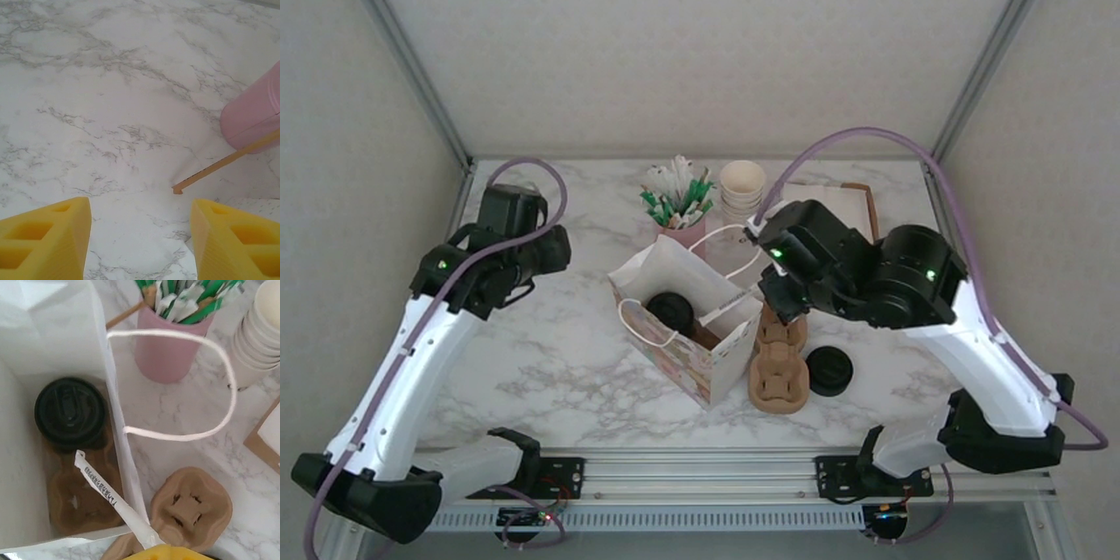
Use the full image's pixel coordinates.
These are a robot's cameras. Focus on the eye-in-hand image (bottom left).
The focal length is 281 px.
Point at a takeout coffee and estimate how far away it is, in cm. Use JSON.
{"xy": [71, 413], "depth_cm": 33.9}
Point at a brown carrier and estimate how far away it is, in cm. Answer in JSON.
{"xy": [81, 496], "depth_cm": 43.8}
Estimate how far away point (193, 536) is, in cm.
41.2
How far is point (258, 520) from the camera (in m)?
0.480
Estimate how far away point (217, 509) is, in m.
0.418
